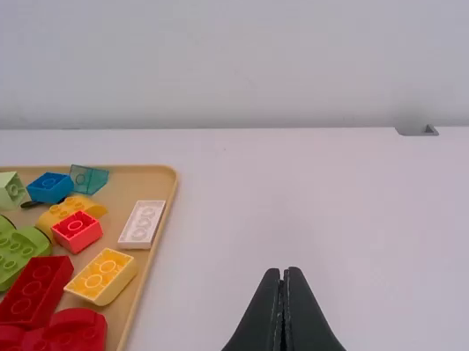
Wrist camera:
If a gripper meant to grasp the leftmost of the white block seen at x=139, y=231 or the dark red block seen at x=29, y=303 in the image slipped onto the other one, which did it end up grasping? the white block
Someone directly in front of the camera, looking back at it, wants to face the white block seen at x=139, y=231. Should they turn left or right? right
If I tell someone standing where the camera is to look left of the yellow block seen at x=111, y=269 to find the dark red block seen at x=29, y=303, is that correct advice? yes
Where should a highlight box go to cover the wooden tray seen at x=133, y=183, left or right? left
